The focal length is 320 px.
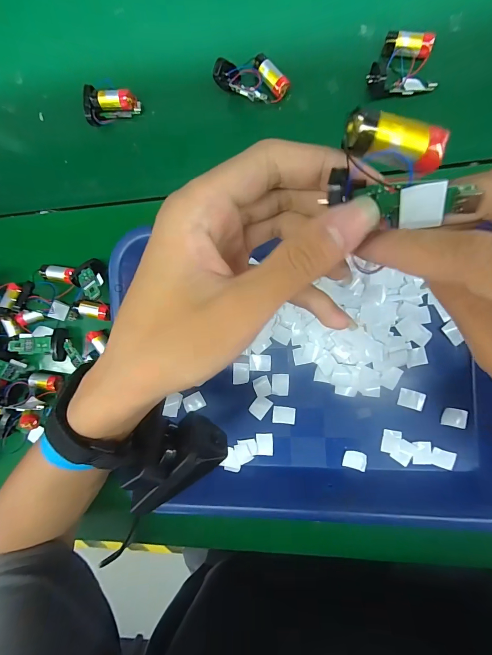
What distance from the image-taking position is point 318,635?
248mm

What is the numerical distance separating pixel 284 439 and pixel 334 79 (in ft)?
1.07

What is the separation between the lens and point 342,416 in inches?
11.24

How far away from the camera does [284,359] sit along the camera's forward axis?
0.29 metres

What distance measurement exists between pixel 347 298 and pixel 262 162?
17.9 cm

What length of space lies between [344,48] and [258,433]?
0.35 m

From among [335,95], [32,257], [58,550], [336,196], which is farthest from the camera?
[32,257]

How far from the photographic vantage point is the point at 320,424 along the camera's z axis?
0.29 metres

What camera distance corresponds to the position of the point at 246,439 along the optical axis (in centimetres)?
29.9

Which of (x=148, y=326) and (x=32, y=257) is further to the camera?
(x=32, y=257)

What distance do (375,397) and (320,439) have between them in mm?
62

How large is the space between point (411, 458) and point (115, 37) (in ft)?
1.58

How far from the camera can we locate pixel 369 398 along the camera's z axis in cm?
28.1

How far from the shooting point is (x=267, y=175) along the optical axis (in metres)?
0.13

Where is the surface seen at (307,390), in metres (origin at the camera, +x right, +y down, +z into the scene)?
(0.055, 0.057, 0.288)

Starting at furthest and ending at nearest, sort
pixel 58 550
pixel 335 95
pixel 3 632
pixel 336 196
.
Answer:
pixel 335 95
pixel 58 550
pixel 3 632
pixel 336 196

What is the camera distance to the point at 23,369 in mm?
329

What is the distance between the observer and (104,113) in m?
0.31

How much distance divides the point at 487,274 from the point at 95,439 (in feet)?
0.60

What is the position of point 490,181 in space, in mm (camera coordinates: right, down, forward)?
(87, -52, 113)

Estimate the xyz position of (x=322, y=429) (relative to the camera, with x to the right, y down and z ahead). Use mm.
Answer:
(69, 93, 289)

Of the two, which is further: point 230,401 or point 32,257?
point 32,257

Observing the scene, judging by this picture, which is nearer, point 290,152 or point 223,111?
point 290,152
